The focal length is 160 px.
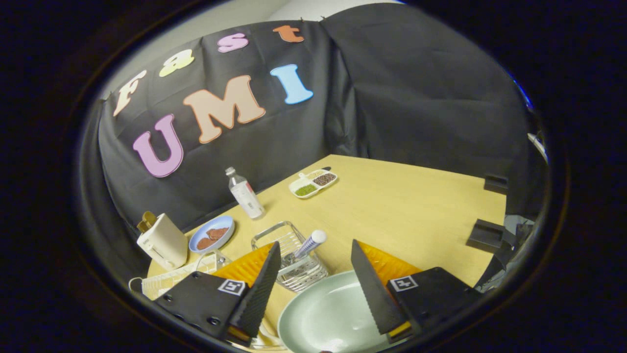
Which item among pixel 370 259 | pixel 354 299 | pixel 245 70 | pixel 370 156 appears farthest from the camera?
pixel 370 156

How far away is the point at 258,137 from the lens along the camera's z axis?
788mm

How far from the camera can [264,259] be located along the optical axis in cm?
10.8

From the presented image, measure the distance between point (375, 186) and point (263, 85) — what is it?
32.97 inches

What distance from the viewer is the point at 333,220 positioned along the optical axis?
1.229 feet

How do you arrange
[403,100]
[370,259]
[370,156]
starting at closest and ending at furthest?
[370,259] < [403,100] < [370,156]

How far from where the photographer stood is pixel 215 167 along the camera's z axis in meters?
0.704

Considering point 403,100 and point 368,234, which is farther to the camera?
point 403,100

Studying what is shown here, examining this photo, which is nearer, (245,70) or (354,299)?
(354,299)

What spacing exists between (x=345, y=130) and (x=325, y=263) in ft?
3.241

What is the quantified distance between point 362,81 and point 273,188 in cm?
106.7

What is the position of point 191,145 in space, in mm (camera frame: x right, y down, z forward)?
(-617, -214, 594)

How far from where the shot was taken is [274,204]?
56.0 centimetres

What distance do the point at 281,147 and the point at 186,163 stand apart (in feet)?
1.760

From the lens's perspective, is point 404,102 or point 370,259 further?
point 404,102

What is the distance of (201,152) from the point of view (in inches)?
25.04

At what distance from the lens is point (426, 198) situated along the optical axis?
31.5cm

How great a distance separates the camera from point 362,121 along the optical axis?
111.7 cm

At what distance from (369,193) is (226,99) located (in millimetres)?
835

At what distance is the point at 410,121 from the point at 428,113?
0.149 meters

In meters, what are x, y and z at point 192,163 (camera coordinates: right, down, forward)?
(-0.622, -0.110, 0.623)

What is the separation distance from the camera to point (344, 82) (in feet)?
3.179

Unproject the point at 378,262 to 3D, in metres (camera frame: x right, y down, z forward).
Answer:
(0.046, 0.068, 0.099)
